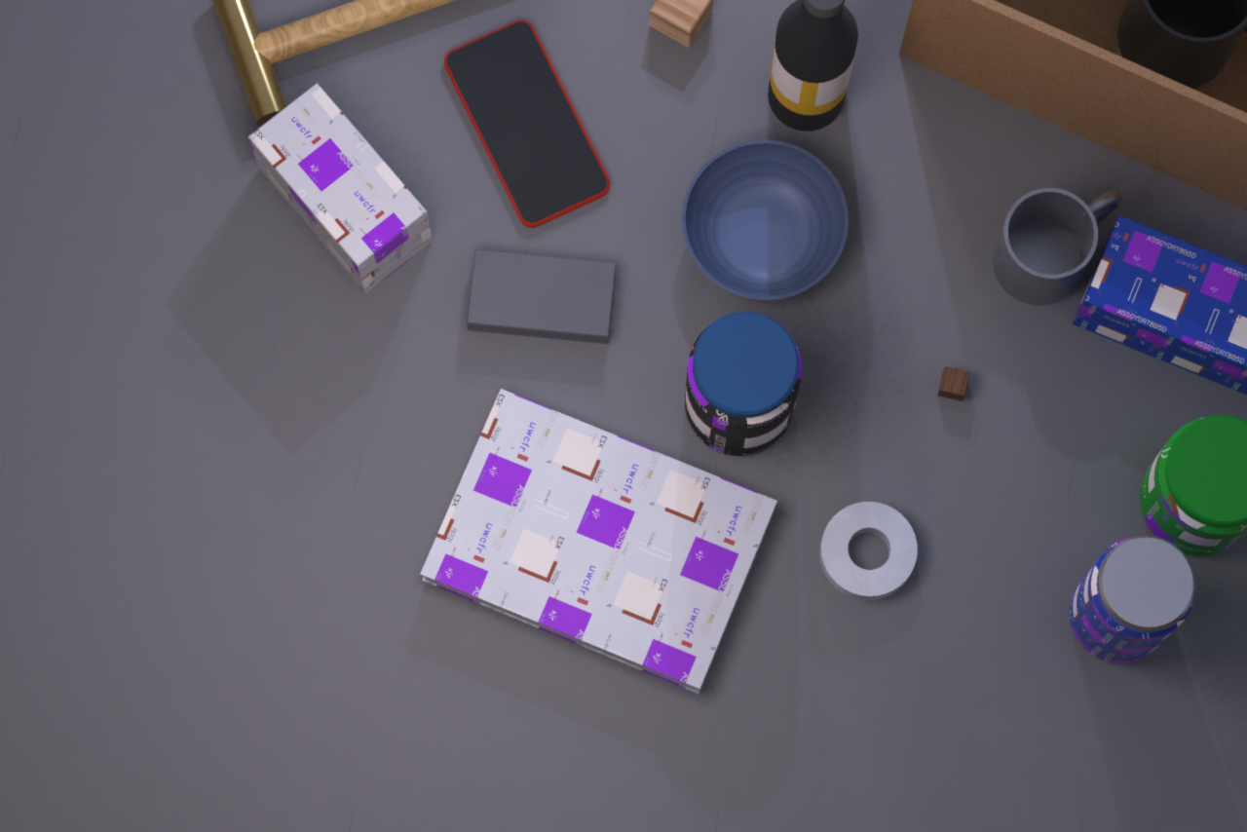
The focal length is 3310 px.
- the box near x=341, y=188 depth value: 245 centimeters
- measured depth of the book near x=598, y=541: 245 centimeters
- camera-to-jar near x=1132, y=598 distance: 232 centimeters
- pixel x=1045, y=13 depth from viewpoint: 257 centimeters
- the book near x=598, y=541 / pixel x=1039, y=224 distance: 42 centimeters
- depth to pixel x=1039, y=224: 253 centimeters
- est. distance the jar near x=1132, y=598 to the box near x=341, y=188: 65 centimeters
